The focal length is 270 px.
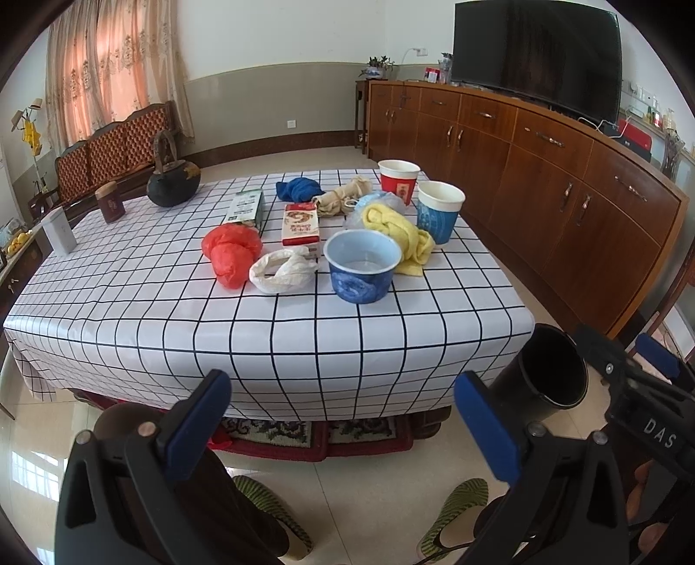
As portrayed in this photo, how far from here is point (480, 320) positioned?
0.272 metres

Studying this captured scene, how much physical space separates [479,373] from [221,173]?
2470 millimetres

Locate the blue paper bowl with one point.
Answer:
(363,271)

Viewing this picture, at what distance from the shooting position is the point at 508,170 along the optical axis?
897 millimetres

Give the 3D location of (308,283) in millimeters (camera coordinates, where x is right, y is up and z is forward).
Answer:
(-38, 15, 322)

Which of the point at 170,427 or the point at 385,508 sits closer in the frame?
the point at 170,427

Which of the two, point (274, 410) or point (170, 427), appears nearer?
point (170, 427)

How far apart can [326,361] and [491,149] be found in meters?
1.233

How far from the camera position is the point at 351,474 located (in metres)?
0.525

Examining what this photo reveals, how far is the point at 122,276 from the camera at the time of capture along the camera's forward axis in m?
0.342

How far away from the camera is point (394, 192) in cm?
43.4

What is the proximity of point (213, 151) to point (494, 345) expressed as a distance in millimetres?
2845

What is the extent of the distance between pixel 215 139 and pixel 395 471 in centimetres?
289.6

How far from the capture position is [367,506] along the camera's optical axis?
466 mm

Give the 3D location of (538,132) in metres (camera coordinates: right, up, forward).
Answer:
(0.778, 0.638, 0.665)

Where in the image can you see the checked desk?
[304,321]

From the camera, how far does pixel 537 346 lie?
56.2 centimetres

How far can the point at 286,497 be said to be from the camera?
48.0 centimetres

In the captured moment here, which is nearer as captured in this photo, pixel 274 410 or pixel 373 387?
pixel 373 387
